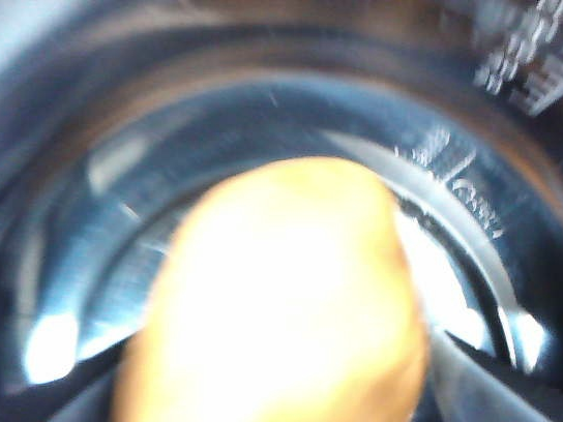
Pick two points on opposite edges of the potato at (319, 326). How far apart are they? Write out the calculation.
Real span ≈ 5.6 cm
Edge pixels: (142, 326), (425, 326)
Apparent span = 425 − 142 = 283 px
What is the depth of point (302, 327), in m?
0.083
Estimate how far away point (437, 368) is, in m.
0.113
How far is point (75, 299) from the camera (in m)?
0.149
